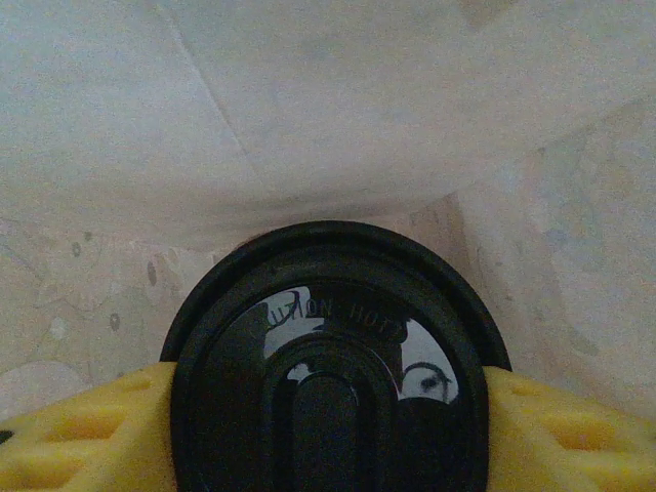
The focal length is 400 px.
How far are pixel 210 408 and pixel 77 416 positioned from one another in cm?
2.3

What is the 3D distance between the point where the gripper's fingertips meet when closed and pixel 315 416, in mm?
16

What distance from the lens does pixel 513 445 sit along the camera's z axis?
0.242 feet

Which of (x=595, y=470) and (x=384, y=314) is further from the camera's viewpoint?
(x=384, y=314)

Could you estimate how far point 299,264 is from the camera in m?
0.08

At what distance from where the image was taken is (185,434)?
7.8cm

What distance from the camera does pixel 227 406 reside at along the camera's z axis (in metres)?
0.08

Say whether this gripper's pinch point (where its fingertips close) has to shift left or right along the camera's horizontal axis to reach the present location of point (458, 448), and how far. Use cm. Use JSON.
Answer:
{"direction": "right", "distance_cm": 2.4}

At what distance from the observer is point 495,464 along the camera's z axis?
8.1 centimetres

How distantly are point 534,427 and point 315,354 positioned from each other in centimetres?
4.1

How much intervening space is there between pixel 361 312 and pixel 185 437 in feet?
0.14

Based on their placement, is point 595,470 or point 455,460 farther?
point 455,460

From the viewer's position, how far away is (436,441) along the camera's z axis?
0.08m

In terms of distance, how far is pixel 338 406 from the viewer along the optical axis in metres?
0.08

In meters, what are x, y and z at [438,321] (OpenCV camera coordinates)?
(0.023, 0.015, 0.082)

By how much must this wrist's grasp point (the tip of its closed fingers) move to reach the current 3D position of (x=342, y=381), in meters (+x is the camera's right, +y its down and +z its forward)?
(0.002, -0.007, -0.015)

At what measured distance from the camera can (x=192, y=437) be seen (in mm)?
78

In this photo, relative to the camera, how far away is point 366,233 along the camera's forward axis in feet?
0.30

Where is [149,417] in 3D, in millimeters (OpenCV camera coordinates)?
(-32, 31, 73)

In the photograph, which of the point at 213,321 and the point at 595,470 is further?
the point at 213,321

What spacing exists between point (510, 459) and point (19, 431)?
85 millimetres

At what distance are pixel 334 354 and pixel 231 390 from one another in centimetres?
2.2

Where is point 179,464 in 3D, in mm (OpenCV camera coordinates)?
(-28, 42, 77)

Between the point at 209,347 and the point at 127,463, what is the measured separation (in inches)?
0.93
